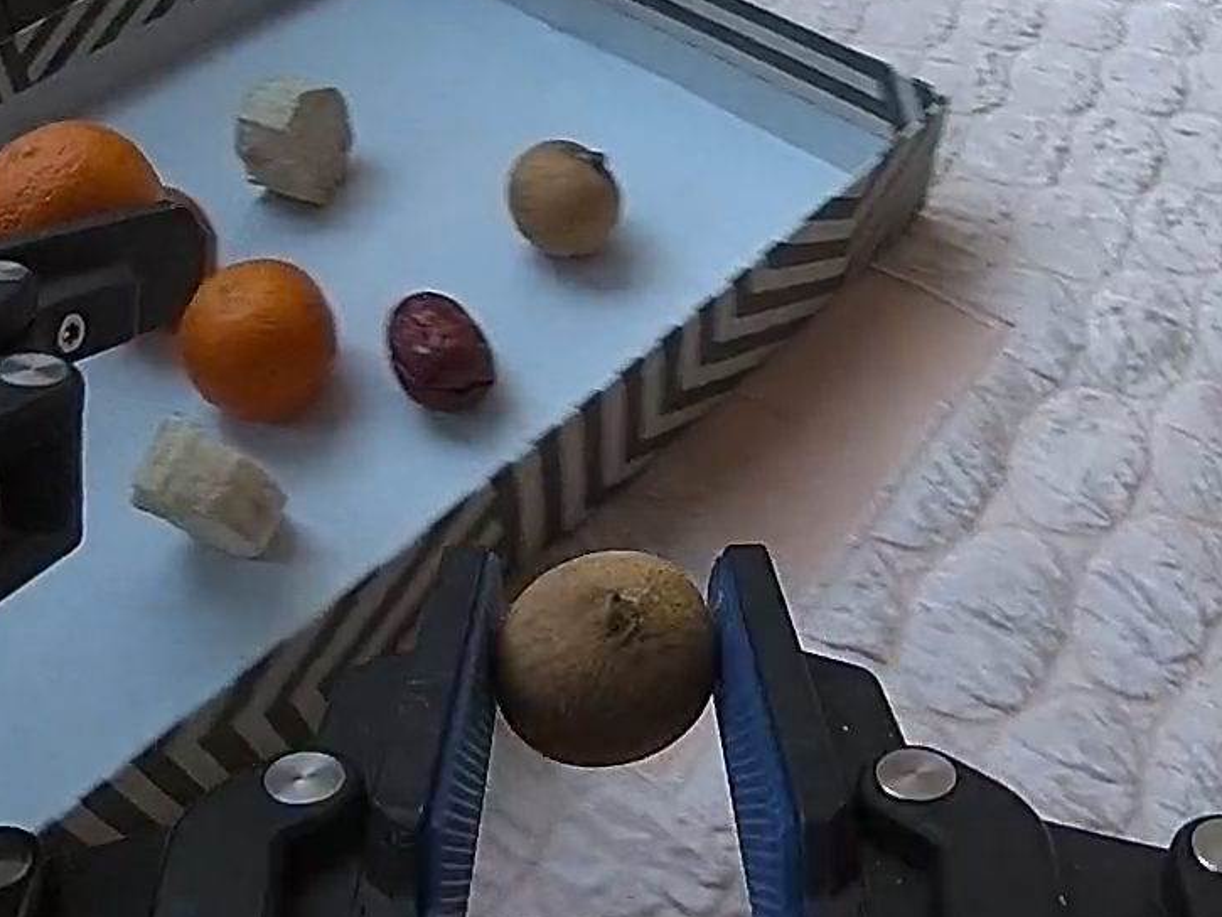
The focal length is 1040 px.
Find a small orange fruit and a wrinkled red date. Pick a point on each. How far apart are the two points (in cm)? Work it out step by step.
Small orange fruit: at (253, 331), depth ≈ 20.0 cm
Wrinkled red date: at (440, 354), depth ≈ 20.8 cm
Offset across the image ≈ 3.7 cm
Depth offset = 20.8 − 20.0 = 0.8 cm
Total distance = √(offset across the image² + depth offset²) = √(3.7² + 0.8²) = 3.8 cm
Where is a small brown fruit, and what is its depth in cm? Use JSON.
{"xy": [609, 651], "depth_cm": 10.4}
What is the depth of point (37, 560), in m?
0.085
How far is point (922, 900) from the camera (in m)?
0.067
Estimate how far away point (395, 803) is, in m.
0.076
